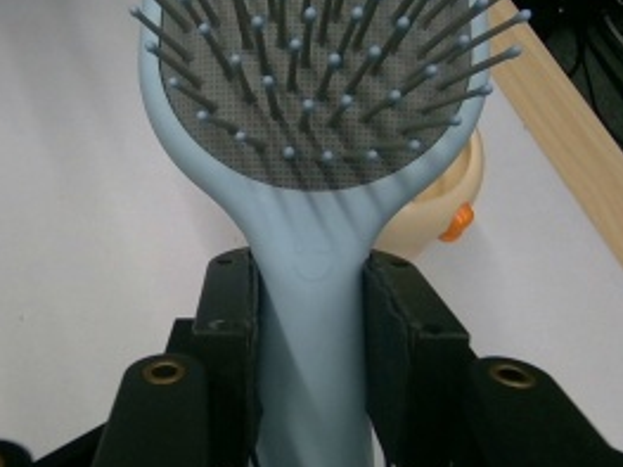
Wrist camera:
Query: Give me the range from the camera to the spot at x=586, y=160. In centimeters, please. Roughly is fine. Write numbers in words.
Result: forty-four centimetres
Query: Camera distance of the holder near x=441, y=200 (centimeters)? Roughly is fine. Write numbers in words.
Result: twenty-four centimetres
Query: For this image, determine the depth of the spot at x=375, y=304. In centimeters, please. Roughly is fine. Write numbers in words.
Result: nine centimetres
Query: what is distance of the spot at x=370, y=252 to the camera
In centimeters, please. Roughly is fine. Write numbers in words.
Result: ten centimetres
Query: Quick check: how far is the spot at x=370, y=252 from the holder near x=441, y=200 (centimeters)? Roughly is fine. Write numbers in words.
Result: fifteen centimetres
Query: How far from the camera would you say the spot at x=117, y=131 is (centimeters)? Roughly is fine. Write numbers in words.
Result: thirty-two centimetres
